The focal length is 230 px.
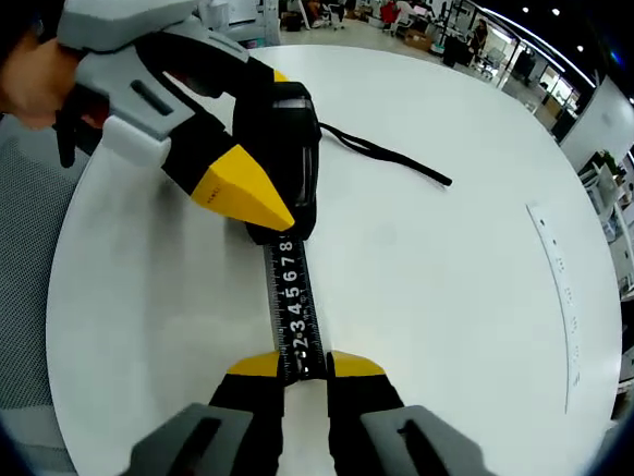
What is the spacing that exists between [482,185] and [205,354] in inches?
11.58

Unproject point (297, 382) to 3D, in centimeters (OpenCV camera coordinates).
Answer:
(-1.0, 8.3, 11.3)

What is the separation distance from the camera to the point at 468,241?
167mm

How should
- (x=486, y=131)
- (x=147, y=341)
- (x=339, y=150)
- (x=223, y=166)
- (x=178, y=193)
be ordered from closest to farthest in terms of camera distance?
(x=223, y=166)
(x=147, y=341)
(x=178, y=193)
(x=339, y=150)
(x=486, y=131)

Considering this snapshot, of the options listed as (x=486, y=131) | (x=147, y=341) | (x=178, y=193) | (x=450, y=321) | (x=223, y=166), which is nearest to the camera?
(x=223, y=166)

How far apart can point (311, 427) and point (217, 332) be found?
81 mm

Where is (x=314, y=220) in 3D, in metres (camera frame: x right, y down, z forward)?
(-0.002, -0.010, 0.135)

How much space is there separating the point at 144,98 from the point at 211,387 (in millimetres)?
153

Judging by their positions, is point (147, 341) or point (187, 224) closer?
point (147, 341)

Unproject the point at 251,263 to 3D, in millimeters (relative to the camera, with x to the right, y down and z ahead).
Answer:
(-42, 16, 144)

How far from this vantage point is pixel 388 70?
32.0 centimetres

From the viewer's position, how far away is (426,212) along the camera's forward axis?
175 mm

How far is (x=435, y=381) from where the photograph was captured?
11.6 cm

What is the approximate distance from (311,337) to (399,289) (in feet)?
0.222

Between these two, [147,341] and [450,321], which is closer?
[147,341]

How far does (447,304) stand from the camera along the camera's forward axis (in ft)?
0.463

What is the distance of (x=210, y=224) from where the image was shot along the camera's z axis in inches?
6.06

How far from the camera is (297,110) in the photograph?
0.323 ft

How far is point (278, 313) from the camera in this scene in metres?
0.120

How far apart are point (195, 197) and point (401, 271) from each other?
5.21 inches

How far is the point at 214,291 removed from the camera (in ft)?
0.436

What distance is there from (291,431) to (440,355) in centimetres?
10.7

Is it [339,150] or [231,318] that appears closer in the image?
[231,318]
